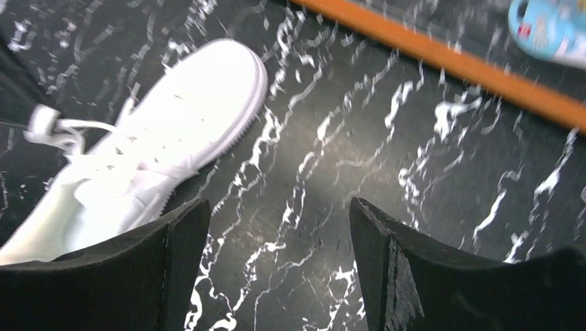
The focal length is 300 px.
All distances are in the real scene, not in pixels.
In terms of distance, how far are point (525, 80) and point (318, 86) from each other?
0.709ft

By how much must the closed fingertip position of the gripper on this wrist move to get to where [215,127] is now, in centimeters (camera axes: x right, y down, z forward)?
(-6.5, -5.7, 13.2)

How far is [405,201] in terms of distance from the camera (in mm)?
319

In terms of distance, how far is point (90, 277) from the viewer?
60 millimetres

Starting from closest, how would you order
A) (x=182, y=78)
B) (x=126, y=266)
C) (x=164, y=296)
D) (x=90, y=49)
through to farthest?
(x=126, y=266) < (x=164, y=296) < (x=182, y=78) < (x=90, y=49)

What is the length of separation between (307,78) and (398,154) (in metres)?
0.128

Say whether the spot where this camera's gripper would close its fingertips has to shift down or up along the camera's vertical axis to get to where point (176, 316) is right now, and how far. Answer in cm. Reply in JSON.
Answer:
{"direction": "down", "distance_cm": 3.5}

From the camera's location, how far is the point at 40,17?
348 mm

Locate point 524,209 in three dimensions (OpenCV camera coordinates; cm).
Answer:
(24.2, 4.4, 31.1)

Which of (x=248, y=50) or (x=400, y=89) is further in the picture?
(x=400, y=89)

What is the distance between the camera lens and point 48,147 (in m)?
0.345

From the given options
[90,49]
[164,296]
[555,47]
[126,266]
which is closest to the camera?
[126,266]

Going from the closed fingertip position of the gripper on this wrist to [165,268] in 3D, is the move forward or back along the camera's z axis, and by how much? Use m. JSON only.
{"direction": "back", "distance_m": 0.054}

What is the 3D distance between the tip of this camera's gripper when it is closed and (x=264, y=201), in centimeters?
18.2

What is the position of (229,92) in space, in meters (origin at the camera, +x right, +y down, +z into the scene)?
(-0.060, -0.070, 0.277)

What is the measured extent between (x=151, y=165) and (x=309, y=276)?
19.6 centimetres

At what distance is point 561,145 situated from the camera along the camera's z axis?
0.310 meters

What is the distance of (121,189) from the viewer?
0.766ft

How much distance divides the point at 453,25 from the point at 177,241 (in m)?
0.349

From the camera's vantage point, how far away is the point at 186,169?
0.924 feet

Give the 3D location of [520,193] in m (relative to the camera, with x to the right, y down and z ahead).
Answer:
(0.238, 0.026, 0.311)

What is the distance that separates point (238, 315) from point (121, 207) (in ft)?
0.577

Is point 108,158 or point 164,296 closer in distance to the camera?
point 164,296

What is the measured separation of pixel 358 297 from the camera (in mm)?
320

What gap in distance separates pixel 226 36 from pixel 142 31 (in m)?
0.099

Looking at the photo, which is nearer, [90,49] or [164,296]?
[164,296]

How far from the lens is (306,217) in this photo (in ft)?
1.067
